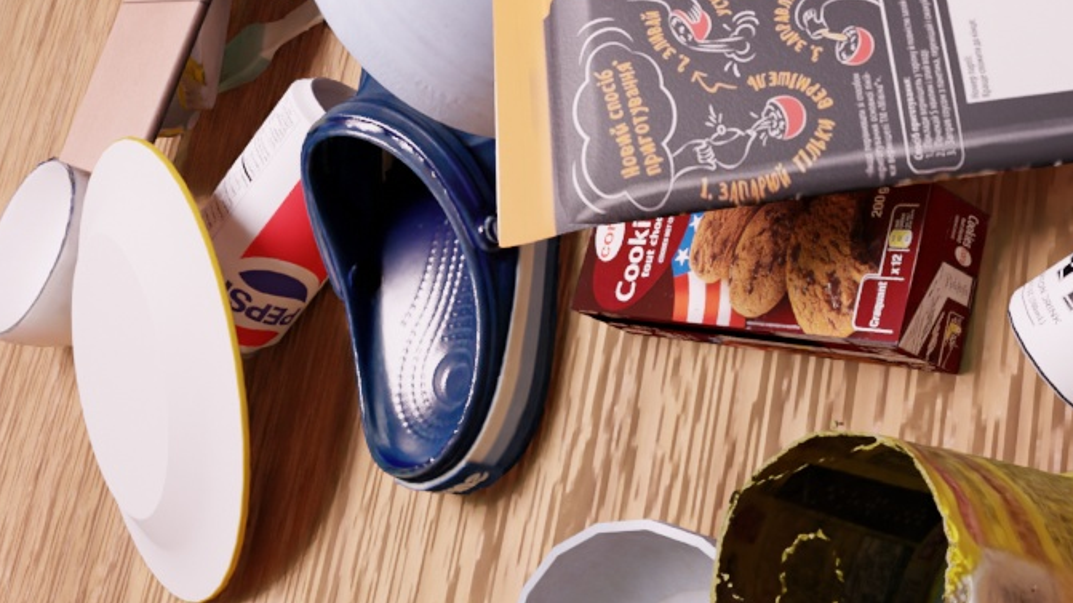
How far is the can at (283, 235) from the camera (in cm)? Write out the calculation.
Opposite edges: (291, 83), (254, 352)
True span ~ 13.2 cm
Span in the image = sqrt((291 - 254)**2 + (352 - 83)**2) = 272 px
Focal length ~ 1470 px
Depth = focal length * true span / span in the image = 1470 * 13.2 / 272 = 71.3 cm
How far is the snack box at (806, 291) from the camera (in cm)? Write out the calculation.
Opposite edges: (589, 234), (978, 284)
True span ~ 13.2 cm
Span in the image = sqrt((978 - 589)**2 + (284 - 234)**2) = 392 px
Depth = focal length * true span / span in the image = 1470 * 13.2 / 392 = 49.5 cm
